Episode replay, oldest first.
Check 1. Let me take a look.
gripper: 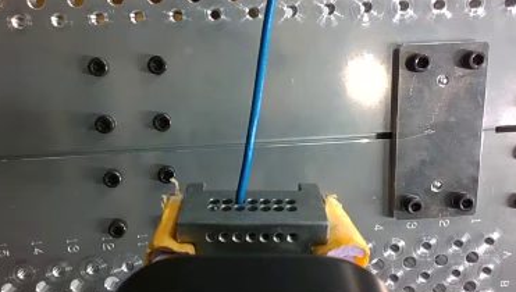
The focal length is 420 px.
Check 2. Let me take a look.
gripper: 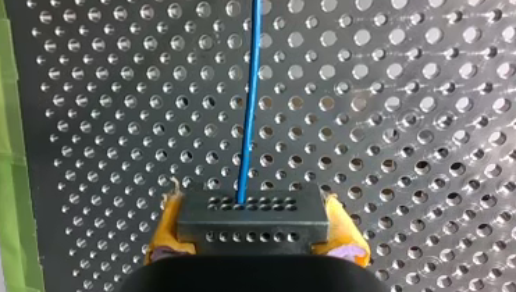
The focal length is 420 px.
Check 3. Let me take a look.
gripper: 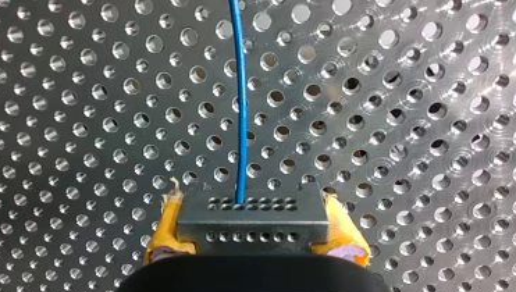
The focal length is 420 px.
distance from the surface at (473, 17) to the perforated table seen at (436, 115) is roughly 0.05 meters
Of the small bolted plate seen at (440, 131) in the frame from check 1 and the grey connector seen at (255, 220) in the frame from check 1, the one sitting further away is the small bolted plate.
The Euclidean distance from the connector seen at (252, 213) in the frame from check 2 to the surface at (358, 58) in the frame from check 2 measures 0.18 meters.
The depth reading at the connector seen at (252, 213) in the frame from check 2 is 0.11 meters.
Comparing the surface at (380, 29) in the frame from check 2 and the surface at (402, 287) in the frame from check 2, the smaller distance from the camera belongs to the surface at (380, 29) in the frame from check 2.
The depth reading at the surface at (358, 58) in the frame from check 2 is 0.26 meters.
